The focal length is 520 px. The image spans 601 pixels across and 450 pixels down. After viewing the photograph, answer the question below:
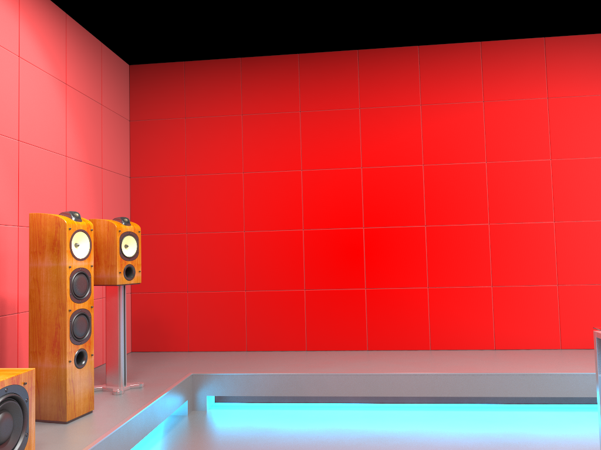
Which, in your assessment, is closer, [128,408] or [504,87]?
[128,408]

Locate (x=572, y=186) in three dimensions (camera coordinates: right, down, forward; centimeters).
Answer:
(215, -30, 412)

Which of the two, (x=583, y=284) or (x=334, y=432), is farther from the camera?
(x=583, y=284)

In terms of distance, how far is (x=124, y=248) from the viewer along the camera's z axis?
10.5 feet

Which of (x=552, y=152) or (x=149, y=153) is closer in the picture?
(x=552, y=152)

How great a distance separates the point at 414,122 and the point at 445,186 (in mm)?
583

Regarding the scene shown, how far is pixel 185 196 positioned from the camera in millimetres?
4455

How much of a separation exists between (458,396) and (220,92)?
3.05 metres

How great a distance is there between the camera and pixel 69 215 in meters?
2.67

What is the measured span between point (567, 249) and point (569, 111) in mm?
1105

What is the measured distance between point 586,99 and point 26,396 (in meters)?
4.30

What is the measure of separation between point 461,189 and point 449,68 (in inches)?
39.6

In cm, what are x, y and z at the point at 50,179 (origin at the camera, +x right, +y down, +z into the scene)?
(-160, -30, 334)

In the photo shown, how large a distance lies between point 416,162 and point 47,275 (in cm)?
287

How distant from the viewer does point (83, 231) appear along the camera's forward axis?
270cm

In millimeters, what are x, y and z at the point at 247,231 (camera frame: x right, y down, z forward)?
(-442, 52, 4383)

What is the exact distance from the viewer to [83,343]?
2661 mm

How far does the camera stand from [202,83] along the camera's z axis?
4.49 metres

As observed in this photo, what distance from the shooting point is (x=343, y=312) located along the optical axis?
4.26 meters

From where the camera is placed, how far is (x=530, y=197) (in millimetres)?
4151

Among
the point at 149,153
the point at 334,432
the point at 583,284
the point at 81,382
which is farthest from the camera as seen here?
the point at 149,153

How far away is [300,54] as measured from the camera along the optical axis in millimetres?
4416

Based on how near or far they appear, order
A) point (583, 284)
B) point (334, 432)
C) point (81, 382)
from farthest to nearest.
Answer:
point (583, 284), point (334, 432), point (81, 382)
